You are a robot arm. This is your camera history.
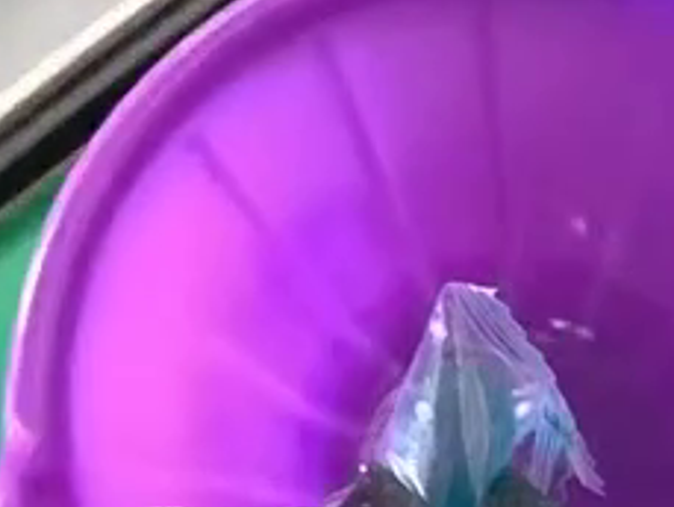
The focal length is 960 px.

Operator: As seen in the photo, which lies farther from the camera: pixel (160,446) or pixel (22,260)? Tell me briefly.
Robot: I'd go with pixel (22,260).
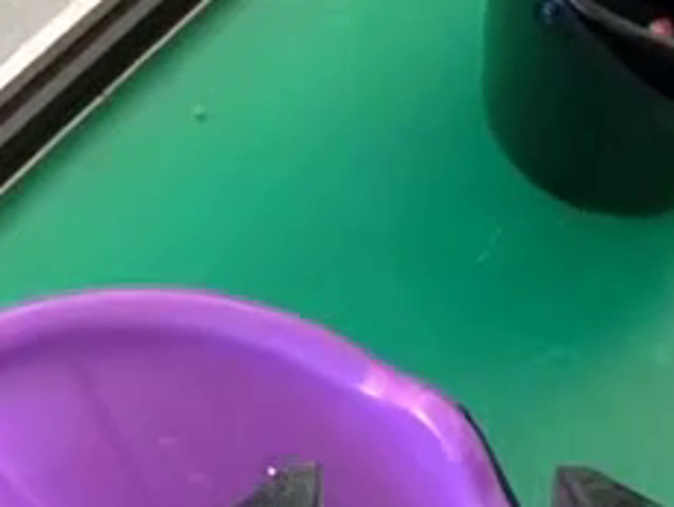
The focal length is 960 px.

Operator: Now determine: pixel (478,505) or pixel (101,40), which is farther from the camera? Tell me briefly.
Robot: Pixel (101,40) is more distant.
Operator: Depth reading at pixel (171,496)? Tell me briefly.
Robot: Looks like 11 inches.
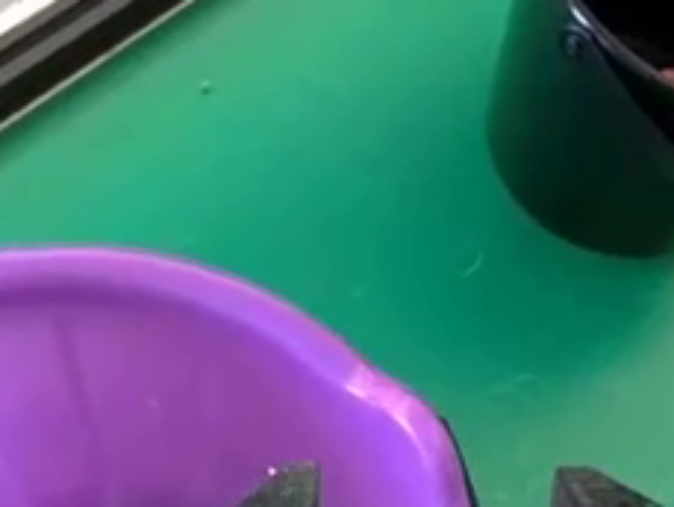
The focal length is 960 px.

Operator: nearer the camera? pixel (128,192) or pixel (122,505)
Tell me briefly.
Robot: That's pixel (122,505).
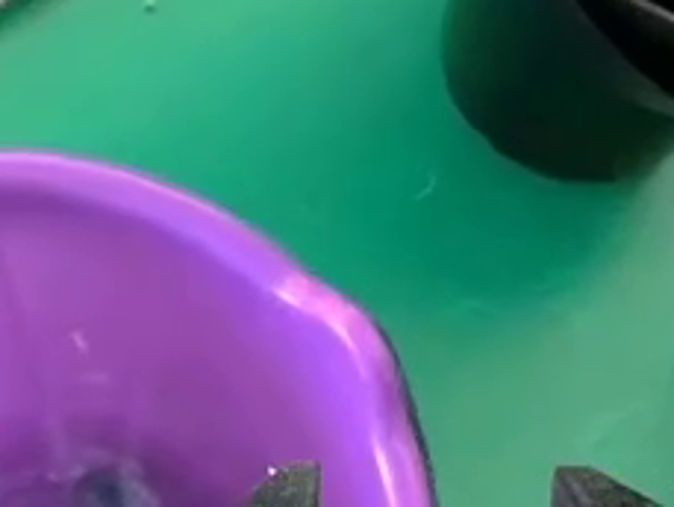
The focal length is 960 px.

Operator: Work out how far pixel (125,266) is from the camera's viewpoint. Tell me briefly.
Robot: 8 inches.
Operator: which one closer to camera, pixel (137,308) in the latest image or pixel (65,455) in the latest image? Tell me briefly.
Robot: Pixel (137,308) in the latest image is nearer the lens.
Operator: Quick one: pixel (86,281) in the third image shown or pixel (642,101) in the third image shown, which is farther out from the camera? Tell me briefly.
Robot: Pixel (642,101) in the third image shown is further.
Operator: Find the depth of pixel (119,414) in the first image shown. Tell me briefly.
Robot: Maybe 8 inches.
